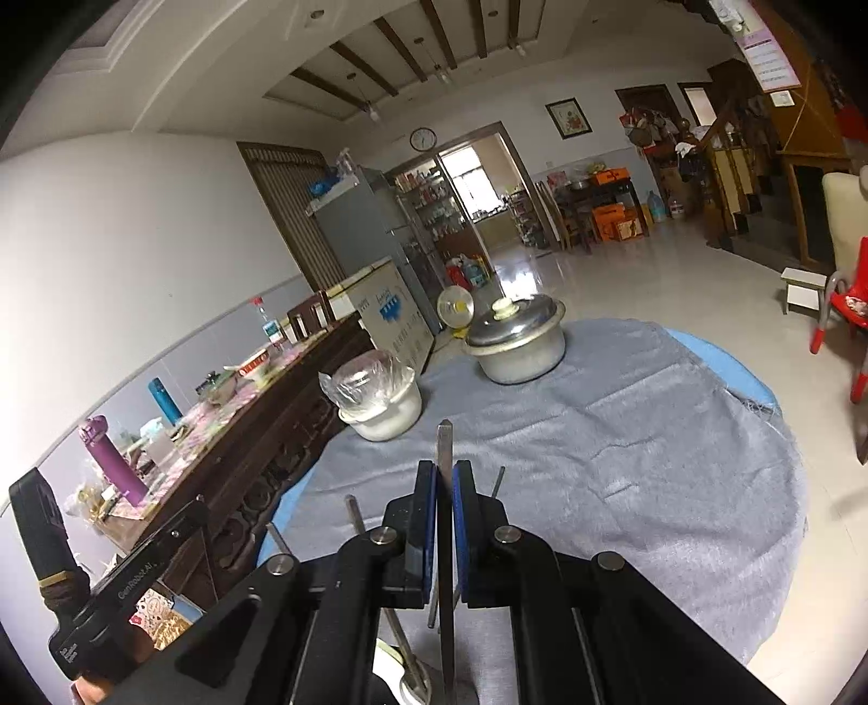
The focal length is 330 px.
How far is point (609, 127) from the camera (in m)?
3.189
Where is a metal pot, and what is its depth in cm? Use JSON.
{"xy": [516, 341], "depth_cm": 56.7}
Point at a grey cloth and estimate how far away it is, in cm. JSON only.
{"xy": [628, 451], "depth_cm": 36.8}
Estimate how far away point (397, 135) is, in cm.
378.3
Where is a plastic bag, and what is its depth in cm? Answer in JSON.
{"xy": [363, 385], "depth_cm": 62.3}
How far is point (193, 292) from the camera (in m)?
1.491
